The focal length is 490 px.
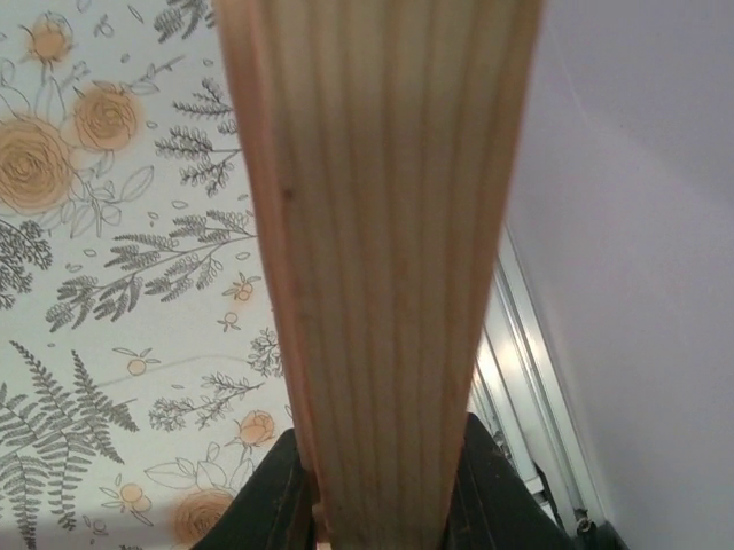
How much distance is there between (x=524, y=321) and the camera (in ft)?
0.849

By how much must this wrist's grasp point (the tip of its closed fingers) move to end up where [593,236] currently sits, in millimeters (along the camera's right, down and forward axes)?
(92, -50, 107)

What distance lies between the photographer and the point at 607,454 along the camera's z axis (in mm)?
266

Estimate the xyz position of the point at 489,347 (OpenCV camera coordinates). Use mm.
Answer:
(64, 38, 261)

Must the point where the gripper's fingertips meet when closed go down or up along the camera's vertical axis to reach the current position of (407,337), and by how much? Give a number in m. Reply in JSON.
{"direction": "up", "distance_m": 0.028}

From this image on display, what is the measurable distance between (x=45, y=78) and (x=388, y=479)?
23.3 cm

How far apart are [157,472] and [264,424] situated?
6.0 centimetres

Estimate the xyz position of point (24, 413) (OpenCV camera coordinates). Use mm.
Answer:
(-167, 67, 233)

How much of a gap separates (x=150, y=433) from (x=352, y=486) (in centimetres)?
20.8

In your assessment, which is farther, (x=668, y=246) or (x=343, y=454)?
(x=668, y=246)

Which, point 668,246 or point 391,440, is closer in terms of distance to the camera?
point 391,440

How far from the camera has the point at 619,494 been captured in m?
0.272

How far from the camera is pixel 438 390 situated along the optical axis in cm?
6.0

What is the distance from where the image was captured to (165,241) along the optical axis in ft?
0.745

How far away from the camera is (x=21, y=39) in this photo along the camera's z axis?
208 mm

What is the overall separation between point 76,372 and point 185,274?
0.238 ft

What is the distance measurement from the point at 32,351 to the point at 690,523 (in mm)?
321

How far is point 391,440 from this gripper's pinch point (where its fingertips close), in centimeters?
3.3

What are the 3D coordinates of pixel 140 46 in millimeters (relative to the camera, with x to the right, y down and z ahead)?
(-100, -101, 213)

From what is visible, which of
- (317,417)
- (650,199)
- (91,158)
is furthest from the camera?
(91,158)

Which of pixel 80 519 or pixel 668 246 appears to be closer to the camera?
pixel 668 246

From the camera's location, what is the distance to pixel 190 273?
230 mm

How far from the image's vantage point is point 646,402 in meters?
0.219

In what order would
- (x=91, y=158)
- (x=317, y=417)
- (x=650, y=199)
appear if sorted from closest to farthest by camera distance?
1. (x=317, y=417)
2. (x=650, y=199)
3. (x=91, y=158)

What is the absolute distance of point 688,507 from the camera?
0.746 feet

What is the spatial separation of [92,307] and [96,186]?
2.24 inches

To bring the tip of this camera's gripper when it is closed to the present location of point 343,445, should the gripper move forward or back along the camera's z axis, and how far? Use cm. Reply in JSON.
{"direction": "back", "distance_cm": 3.0}
